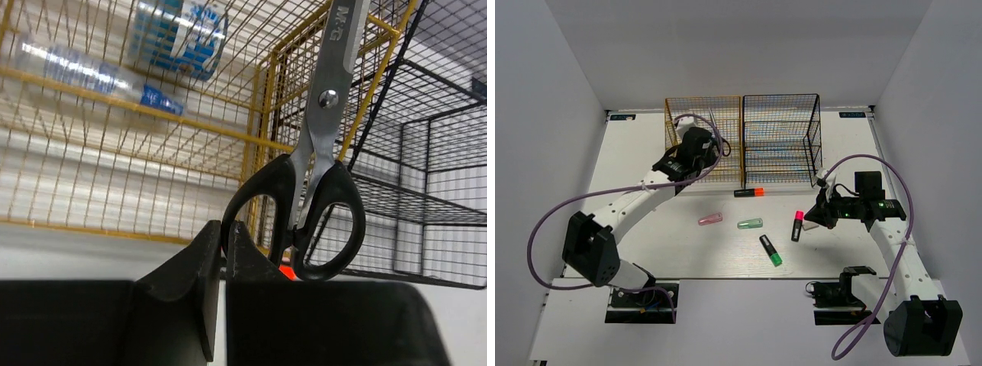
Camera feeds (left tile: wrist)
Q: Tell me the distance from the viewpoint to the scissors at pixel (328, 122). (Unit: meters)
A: 0.122 meters.
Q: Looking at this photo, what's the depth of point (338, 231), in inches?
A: 16.6 inches.
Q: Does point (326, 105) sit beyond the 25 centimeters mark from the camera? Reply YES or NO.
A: NO.
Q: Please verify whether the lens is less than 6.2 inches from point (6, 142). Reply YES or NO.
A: NO.
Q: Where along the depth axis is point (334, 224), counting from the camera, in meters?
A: 0.420 meters.
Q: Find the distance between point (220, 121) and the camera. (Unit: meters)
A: 0.363 meters.
